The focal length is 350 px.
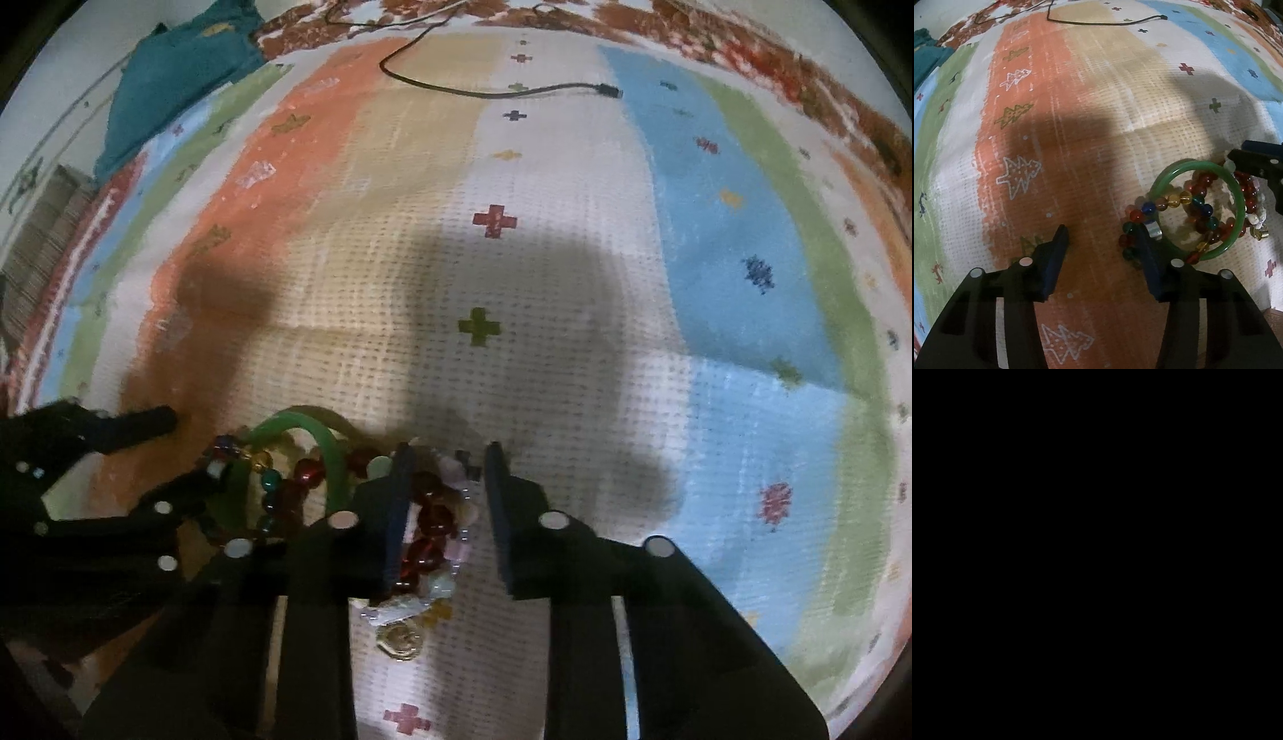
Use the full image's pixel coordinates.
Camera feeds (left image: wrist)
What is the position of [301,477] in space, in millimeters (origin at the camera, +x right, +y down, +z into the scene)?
(-61, 42, 125)

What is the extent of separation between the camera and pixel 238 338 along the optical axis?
0.154 metres

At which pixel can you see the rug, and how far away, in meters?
[742,256], 0.130 meters

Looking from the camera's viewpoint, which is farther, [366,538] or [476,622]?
[476,622]

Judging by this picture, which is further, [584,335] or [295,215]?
[295,215]

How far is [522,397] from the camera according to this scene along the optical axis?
0.124 m

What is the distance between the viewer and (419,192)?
0.544 ft

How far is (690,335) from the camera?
0.119 metres

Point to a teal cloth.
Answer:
[172,74]

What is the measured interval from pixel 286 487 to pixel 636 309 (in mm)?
155

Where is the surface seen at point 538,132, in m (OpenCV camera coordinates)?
(0.052, -0.148, 0.175)

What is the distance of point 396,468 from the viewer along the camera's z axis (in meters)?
0.096

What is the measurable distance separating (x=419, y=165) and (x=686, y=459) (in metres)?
0.196

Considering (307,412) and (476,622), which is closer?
(476,622)

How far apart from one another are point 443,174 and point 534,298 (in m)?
0.094

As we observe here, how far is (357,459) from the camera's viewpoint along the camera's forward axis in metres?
0.120

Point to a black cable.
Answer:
(486, 95)

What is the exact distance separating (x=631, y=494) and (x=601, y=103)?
255mm

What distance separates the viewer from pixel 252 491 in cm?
13.1

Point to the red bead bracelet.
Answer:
[428, 524]

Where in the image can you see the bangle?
(329, 451)

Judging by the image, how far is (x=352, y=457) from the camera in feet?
0.395
